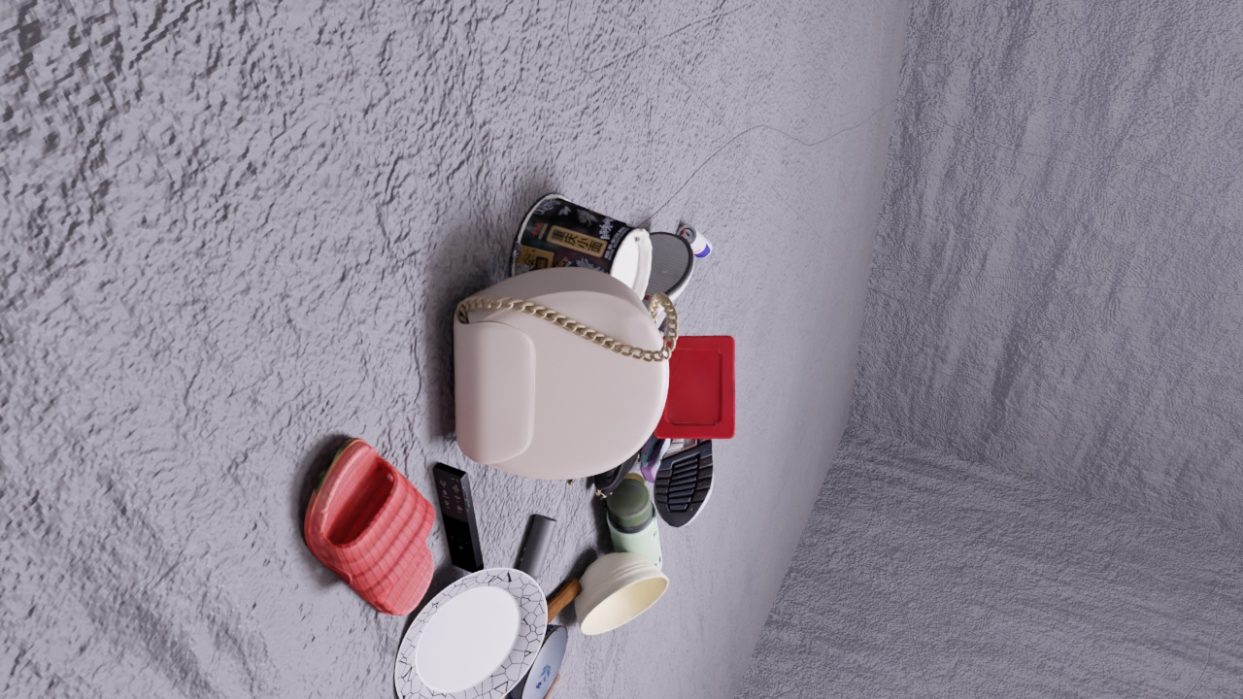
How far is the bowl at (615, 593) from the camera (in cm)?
135.1
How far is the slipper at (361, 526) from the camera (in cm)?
80.5
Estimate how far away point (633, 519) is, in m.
1.35
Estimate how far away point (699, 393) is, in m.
1.27
